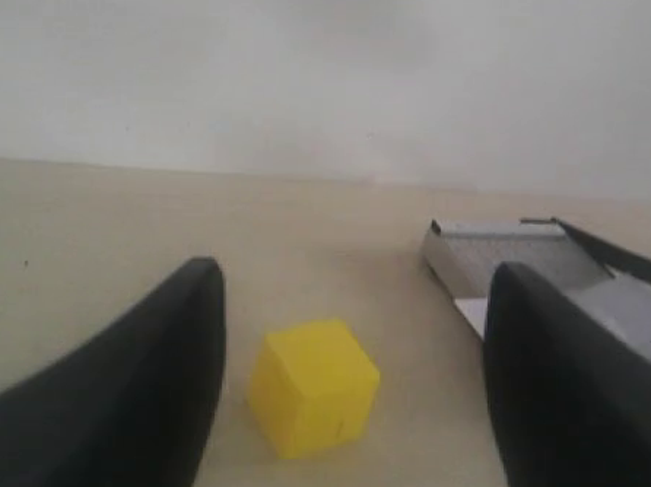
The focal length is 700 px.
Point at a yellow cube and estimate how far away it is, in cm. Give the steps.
Location: (316, 379)
Opposite edges: (252, 406), (374, 365)
Size in pixels = √((374 - 252)² + (406 - 365)²) = 129 px
Physical size ≈ 8.9 cm
Depth = focal length · physical size / size in pixels = 700 · 8.9 / 129 = 48.3 cm
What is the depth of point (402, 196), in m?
0.846
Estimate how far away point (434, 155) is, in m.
0.862
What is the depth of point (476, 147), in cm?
87.8
